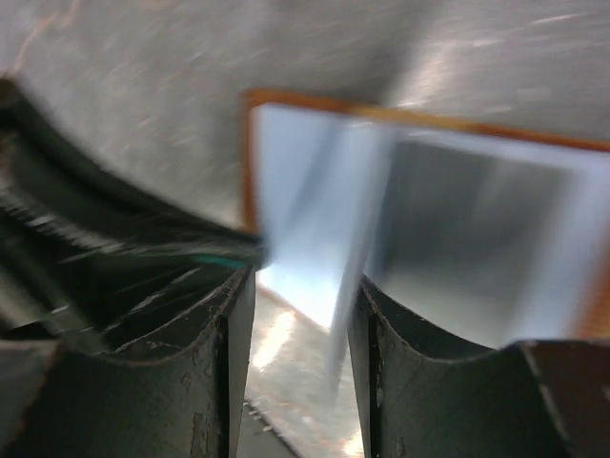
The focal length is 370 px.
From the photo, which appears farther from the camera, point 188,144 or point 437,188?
point 188,144

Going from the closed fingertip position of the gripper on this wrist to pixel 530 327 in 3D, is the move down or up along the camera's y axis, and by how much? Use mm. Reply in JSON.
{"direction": "down", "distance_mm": 18}

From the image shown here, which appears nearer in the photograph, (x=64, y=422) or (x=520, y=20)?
(x=64, y=422)

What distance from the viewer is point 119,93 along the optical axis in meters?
0.232

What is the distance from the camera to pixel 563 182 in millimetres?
119

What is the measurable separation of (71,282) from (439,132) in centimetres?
13.7

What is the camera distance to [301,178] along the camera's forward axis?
0.565 feet

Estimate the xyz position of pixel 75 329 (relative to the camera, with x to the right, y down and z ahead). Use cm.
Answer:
(-7.9, 3.5, 12.9)

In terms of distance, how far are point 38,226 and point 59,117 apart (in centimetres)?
22.6

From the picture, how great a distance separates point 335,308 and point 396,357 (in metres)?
0.113

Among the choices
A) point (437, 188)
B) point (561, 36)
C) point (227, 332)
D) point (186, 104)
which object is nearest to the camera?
point (227, 332)

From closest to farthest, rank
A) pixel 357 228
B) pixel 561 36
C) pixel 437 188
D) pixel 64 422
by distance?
pixel 64 422, pixel 561 36, pixel 437 188, pixel 357 228

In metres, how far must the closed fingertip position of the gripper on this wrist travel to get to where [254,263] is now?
0.047

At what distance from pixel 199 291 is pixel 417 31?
0.456 feet

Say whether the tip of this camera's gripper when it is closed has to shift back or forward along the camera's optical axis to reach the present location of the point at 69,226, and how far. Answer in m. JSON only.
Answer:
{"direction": "back", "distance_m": 0.045}

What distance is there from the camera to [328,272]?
17.6 centimetres

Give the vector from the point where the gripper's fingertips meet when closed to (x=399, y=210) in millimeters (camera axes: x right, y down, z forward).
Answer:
(41, -26, 2)

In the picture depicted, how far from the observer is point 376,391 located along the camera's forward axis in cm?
8.1

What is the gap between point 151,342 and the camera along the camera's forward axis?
0.078m

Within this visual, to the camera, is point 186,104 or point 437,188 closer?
point 437,188

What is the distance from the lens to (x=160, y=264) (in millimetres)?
151

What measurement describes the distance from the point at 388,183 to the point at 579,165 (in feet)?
0.207

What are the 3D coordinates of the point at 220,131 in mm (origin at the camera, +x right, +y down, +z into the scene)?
(-43, -52, 194)

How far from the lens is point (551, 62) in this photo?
0.369 feet

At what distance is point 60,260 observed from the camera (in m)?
0.116

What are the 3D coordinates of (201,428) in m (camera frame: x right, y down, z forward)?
(-0.019, 0.036, 0.068)

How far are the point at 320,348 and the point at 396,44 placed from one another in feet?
0.480
